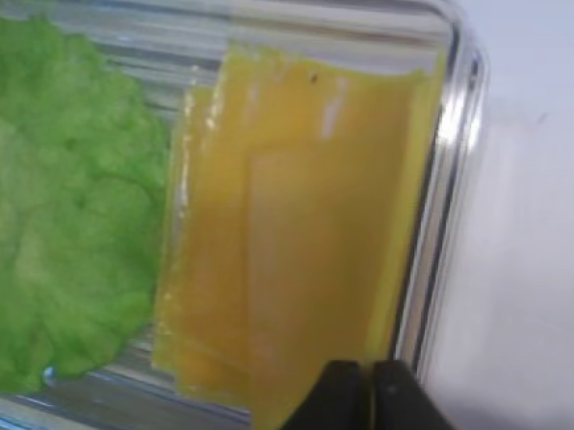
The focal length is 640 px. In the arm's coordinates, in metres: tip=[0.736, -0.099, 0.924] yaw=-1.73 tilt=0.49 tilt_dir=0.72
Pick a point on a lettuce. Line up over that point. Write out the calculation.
Lettuce: at (54, 145)
Going straight down, the gripper lands at: (464, 340)
Gap right in the image ≈ -0.122 m
Gap up in the image ≈ 0.058 m
Image right, in the arm's axes = (cos(yaw), sin(yaw)) = (cos(-1.73), sin(-1.73)) = (-0.159, -0.987)
Image up, in the arm's axes = (-sin(yaw), cos(yaw)) = (0.987, -0.159)
Move = gap right × image right + gap up × image up = -0.122 × (-0.159, -0.987) + 0.058 × (0.987, -0.159) = (0.077, 0.111) m
Target = tip + move = (0.736, -0.099) + (0.077, 0.111) = (0.813, 0.012) m
Length of the move = √(0.077² + 0.111²) = 0.135 m
Lined up to begin with (within 0.02 m)? 0.135 ≥ 0.02, so no
